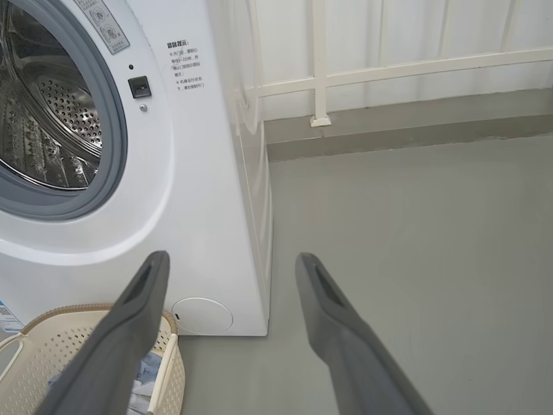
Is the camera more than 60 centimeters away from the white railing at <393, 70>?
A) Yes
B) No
A
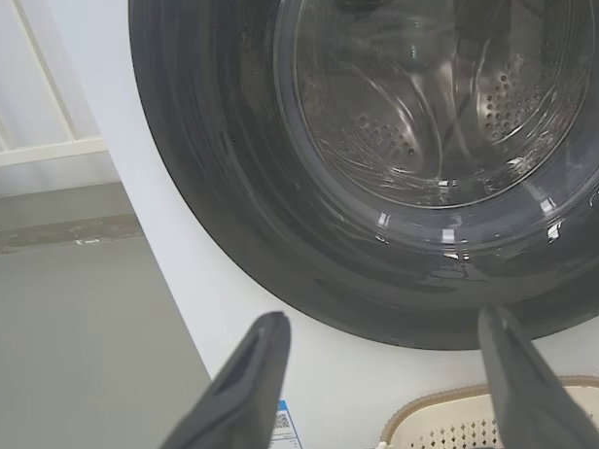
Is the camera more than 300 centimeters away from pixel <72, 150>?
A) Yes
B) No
B
